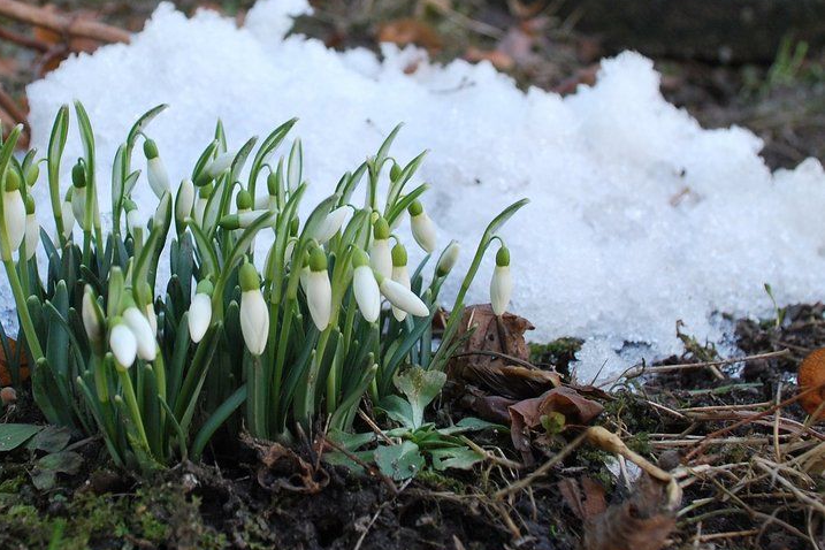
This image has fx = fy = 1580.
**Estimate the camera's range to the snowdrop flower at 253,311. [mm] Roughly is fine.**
412 mm

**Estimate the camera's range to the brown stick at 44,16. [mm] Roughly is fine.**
703 mm

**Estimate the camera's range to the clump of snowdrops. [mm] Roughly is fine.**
433 mm

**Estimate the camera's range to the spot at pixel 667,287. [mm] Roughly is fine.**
589 mm

